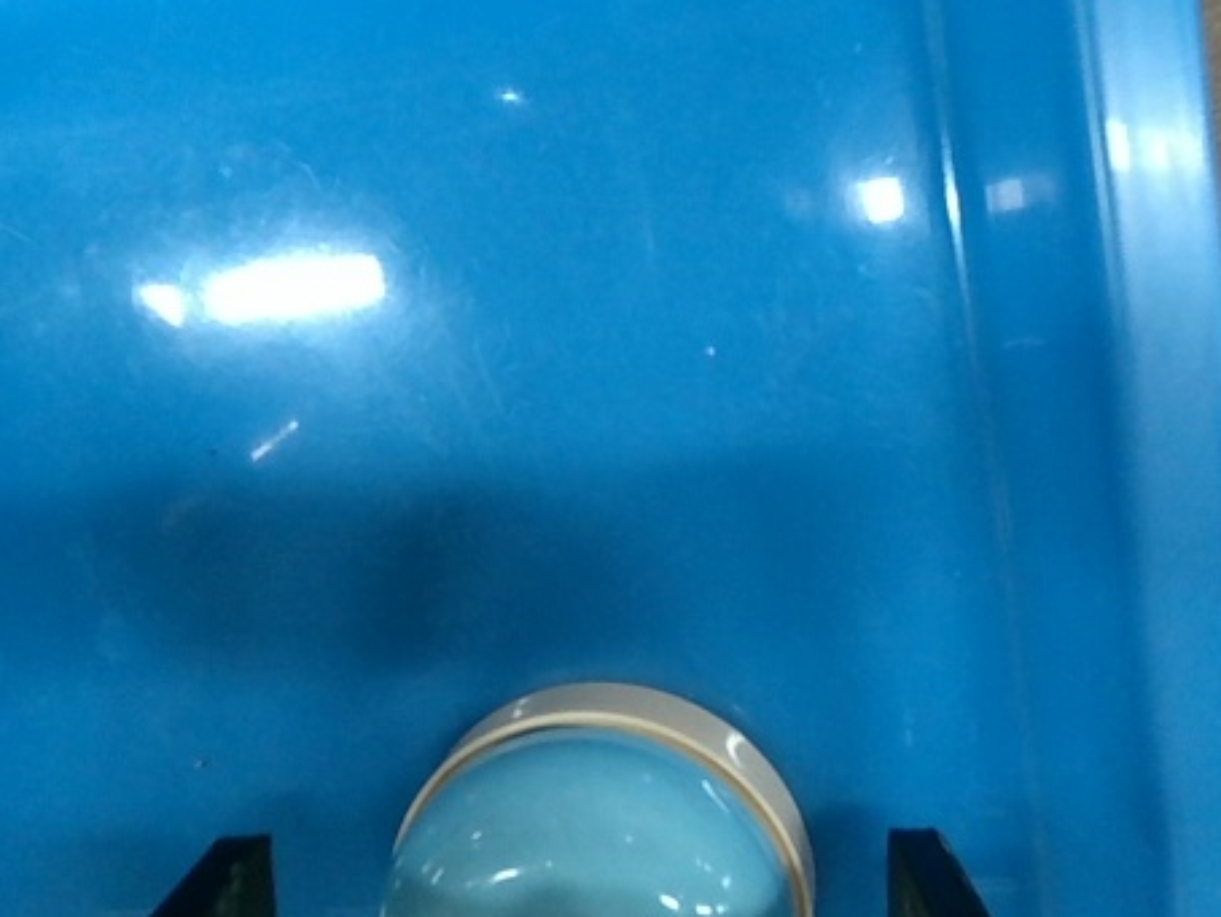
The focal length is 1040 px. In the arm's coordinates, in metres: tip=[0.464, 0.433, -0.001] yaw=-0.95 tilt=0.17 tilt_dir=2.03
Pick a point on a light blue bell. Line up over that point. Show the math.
Light blue bell: pixel (598, 910)
Spot straight below the gripper: (580, 850)
Offset right in the picture: about 0.009 m
Offset up in the picture: about 0.006 m, after correcting for the viewing angle (in raw pixels, the point is below the landing spot)
Picture right, in the arm's axes = (cos(yaw), sin(yaw)) = (cos(-0.95), sin(-0.95)) = (0.582, -0.813)
Picture up, in the arm's axes = (-sin(yaw), cos(yaw)) = (0.813, 0.582)
Move = offset right * picture right + offset up * picture up = 0.009 * (0.582, -0.813) + 0.006 * (0.813, 0.582) = (0.010, -0.004) m
Goal = tip + move = (0.464, 0.433) + (0.010, -0.004) = (0.474, 0.429) m
Length of the move = sqrt(0.010^2 + (-0.004)^2) = 0.011 m
Lined up before the move (within 0.02 m)? 0.011 < 0.02, so yes
